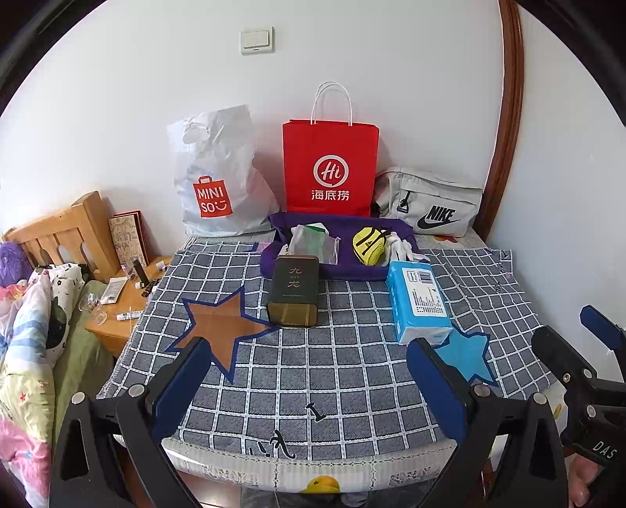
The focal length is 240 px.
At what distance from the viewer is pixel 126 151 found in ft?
1.810

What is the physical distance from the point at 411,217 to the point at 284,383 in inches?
20.72

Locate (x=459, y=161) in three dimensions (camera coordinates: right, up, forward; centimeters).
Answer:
(49.8, 36.8, 62.5)

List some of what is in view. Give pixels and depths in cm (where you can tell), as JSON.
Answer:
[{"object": "brown star", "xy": [219, 326], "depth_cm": 38.8}, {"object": "blue tissue pack", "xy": [419, 301], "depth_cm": 36.9}, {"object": "grey Nike bag", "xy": [430, 207], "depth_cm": 58.0}, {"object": "clear mesh pouch", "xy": [313, 242]}, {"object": "yellow pouch", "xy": [368, 244], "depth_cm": 50.5}, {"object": "white Miniso bag", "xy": [215, 176], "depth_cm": 45.7}]

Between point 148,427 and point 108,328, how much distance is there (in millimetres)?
778

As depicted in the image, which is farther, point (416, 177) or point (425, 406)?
point (416, 177)

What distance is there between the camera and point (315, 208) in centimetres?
61.6

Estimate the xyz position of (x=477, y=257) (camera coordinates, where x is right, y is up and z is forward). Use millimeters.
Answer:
(484, 42, 567)

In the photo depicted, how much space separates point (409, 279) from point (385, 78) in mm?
549

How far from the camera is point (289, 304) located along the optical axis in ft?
1.186

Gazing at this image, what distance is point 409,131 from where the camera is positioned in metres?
0.577

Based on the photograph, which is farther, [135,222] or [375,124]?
[135,222]

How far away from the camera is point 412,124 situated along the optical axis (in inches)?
22.10

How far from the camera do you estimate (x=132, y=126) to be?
50.3 cm

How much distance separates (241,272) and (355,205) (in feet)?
1.105

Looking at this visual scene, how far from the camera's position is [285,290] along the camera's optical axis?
378 millimetres

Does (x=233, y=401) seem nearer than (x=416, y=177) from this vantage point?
Yes

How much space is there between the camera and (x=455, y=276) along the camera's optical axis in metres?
0.497
